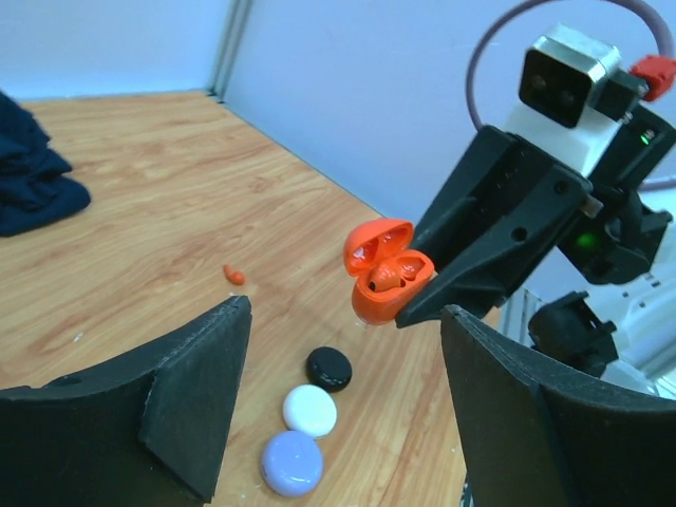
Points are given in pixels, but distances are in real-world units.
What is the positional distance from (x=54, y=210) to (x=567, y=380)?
1.558 feet

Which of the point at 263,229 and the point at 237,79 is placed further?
the point at 237,79

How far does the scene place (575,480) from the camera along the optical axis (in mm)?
62

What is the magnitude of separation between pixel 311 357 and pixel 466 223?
22.2 centimetres

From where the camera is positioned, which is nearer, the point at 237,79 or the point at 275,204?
the point at 275,204

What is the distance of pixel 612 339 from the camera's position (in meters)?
0.42

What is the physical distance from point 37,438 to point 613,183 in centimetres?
33.5

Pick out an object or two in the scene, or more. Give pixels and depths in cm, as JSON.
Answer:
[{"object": "tiny red-orange plastic earbud", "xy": [236, 276], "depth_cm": 46.3}]

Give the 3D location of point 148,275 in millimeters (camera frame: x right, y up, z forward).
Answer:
(-200, -18, 419)

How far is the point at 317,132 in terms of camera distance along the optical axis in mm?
855

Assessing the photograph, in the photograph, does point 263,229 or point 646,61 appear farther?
point 263,229

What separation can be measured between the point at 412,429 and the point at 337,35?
685 millimetres

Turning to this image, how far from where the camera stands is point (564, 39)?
21.5 cm

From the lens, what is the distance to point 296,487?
30.8 centimetres

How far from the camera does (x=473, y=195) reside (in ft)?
0.80

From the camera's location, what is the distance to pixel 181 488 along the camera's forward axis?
92 millimetres

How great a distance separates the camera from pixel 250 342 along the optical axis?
41.3 centimetres

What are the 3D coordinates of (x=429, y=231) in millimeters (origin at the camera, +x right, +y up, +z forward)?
(49, 15, 237)
